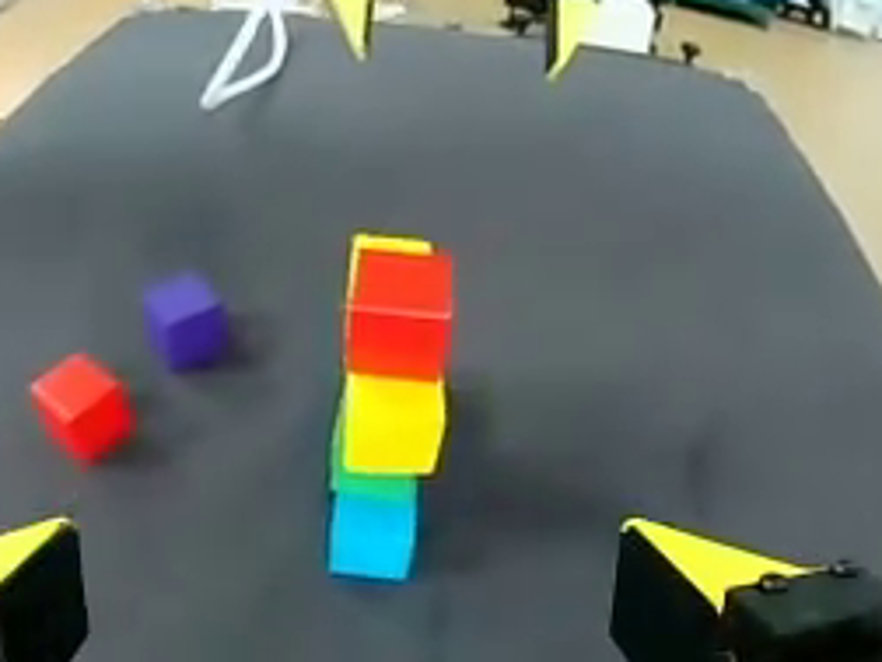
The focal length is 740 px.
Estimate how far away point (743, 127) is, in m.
0.607
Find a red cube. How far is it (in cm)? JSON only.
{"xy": [85, 411], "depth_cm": 28.9}
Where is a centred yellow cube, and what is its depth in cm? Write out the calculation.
Pixel: (397, 418)
Endpoints: (344, 421), (441, 432)
Span in the image = sqrt((441 - 344)**2 + (432 - 421)**2) = 98 px
Physical span ~ 3.1 cm
Distance = focal length * physical span / span in the image = 740 * 3.1 / 98 = 23.4 cm
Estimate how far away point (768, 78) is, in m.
2.710
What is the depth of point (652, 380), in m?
0.360
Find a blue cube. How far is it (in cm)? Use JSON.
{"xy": [372, 527], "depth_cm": 25.7}
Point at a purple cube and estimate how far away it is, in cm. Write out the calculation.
Pixel: (187, 313)
Endpoints: (174, 276), (204, 366)
Span in the image = sqrt((204 - 174)**2 + (366 - 276)**2) = 95 px
Physical span ~ 4.6 cm
Distance = focal length * physical span / span in the image = 740 * 4.6 / 95 = 35.8 cm
